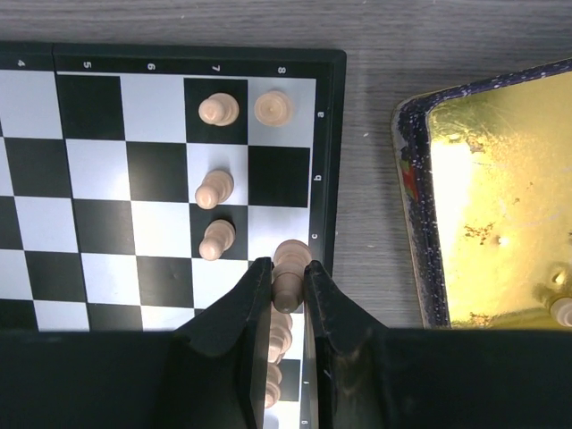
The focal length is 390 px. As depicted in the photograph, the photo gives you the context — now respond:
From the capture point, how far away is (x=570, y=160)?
201mm

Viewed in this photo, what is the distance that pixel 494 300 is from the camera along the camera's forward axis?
0.741ft

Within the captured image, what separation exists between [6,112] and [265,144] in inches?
5.23

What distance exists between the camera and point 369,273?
23.0cm

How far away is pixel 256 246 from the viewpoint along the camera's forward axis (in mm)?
212

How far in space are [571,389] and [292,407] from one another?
0.238 m

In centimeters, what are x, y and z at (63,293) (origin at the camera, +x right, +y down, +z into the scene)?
(-12.9, 4.6, 22.6)

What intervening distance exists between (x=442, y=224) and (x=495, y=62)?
0.088 m

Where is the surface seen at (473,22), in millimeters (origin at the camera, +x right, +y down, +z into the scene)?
(93, -95, 189)

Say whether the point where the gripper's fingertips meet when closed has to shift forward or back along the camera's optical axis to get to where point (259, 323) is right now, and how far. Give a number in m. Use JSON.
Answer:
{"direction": "back", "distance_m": 0.060}

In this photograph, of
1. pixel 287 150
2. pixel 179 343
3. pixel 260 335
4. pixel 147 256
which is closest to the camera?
pixel 179 343

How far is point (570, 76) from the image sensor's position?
18.9 centimetres

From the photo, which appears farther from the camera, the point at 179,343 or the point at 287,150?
the point at 287,150

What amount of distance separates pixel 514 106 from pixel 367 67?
0.078 metres

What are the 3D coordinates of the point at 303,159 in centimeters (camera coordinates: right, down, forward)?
(0.9, -2.8, 19.7)

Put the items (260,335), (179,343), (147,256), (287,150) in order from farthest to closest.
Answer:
1. (147,256)
2. (287,150)
3. (260,335)
4. (179,343)

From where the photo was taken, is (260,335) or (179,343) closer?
(179,343)

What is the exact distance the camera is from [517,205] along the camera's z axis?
209 mm

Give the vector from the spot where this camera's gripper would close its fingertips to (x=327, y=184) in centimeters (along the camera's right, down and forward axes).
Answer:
(2.1, -3.5, 5.1)

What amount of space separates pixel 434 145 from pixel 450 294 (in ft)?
0.293

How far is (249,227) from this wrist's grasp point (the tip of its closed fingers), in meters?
0.064

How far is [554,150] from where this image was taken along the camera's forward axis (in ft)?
0.655

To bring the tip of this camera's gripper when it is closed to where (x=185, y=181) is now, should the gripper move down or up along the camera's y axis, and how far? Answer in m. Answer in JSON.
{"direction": "up", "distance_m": 0.037}

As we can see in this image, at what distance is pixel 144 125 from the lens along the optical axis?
0.196 m

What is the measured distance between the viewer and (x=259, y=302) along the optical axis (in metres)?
0.097

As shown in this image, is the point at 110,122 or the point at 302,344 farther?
the point at 302,344

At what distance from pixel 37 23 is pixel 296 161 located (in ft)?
0.494
